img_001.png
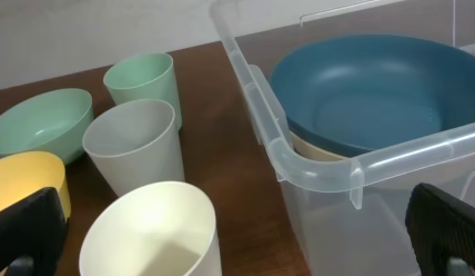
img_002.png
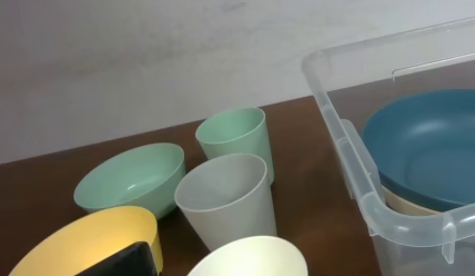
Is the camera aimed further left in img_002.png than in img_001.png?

yes

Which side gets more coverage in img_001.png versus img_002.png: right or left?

right

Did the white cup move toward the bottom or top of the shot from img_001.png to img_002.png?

bottom

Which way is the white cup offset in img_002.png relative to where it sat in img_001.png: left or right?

right

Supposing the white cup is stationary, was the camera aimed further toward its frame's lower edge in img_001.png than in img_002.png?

yes

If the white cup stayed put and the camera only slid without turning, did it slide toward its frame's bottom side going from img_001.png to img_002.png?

no

